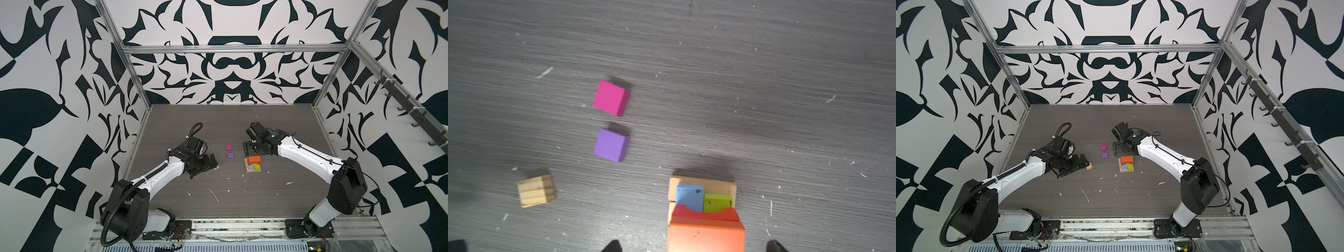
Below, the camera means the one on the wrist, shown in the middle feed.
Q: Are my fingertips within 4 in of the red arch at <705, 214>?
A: yes
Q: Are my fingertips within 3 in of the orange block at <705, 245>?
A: yes
